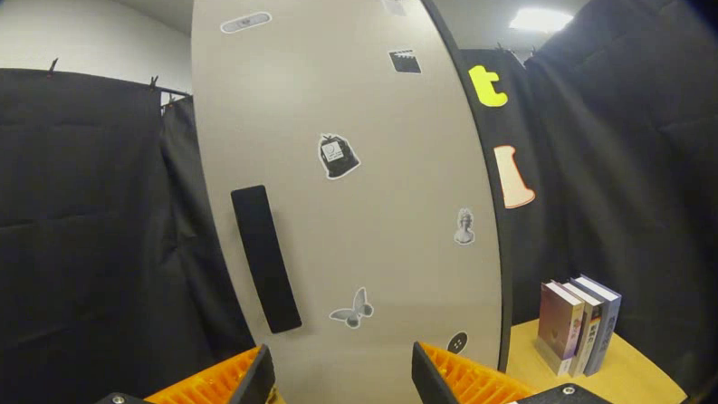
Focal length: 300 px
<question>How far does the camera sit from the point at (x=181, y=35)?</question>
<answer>The camera is 156.7 cm from the point at (x=181, y=35).</answer>
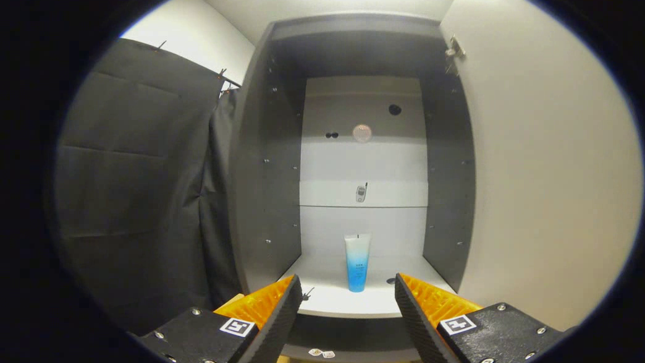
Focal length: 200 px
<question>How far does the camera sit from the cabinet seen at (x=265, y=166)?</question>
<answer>The camera is 35.6 cm from the cabinet seen at (x=265, y=166).</answer>
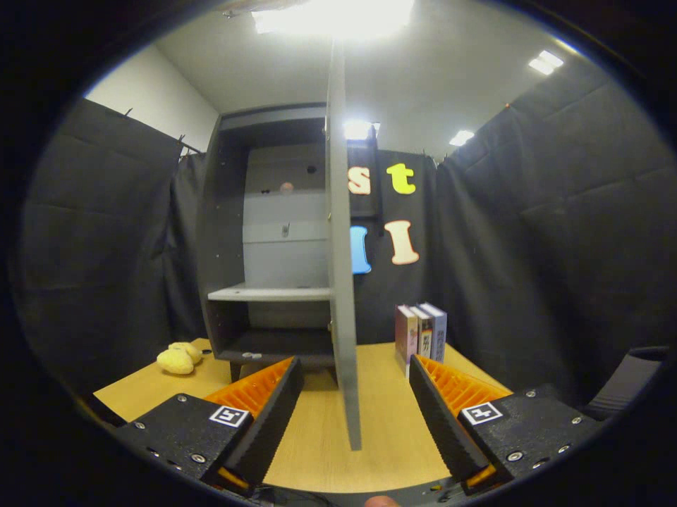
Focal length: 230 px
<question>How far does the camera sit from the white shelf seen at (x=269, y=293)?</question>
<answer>The camera is 52.5 cm from the white shelf seen at (x=269, y=293).</answer>
